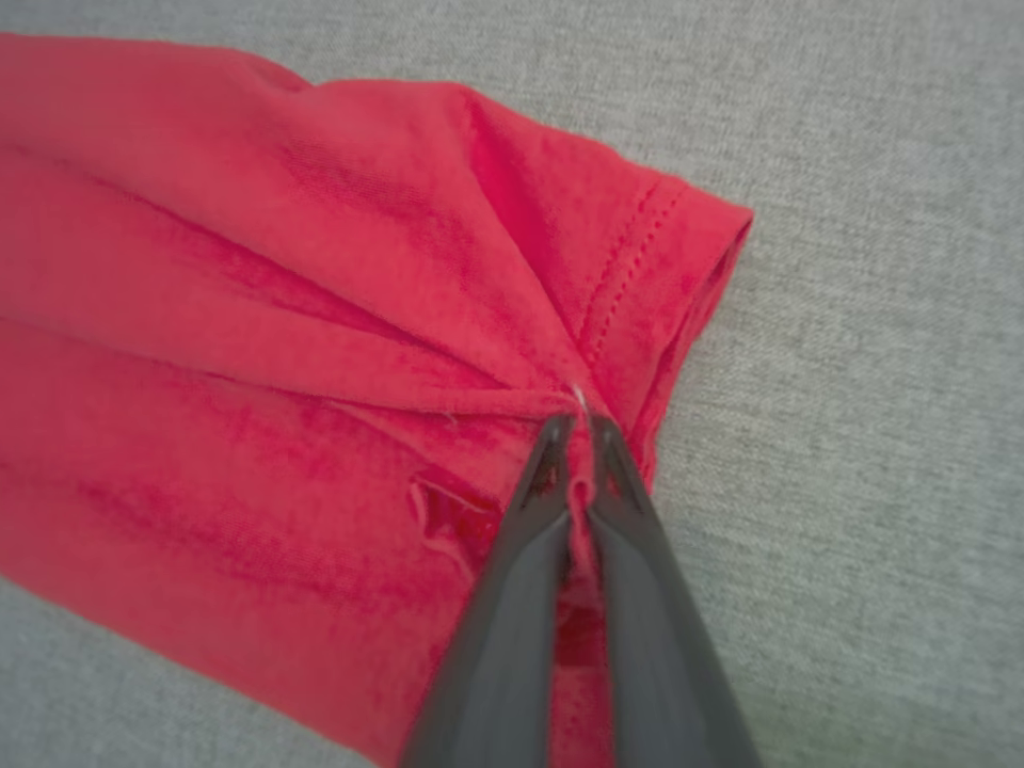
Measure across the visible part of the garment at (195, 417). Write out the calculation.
Actual size ≈ 13.5 cm
Edge pixels: (107, 625), (338, 81)
Apparent size = √((338 - 107)² + (625 - 81)²) = 591 px
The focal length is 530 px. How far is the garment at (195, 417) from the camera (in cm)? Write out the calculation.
Depth = focal length · actual size / apparent size = 530 · 13.5 / 591 = 12.1 cm
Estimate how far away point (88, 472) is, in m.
0.123
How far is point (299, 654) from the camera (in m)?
0.107
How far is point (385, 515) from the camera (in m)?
0.109
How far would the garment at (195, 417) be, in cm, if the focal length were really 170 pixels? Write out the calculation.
Depth = focal length · actual size / apparent size = 170 · 13.5 / 591 = 3.9 cm
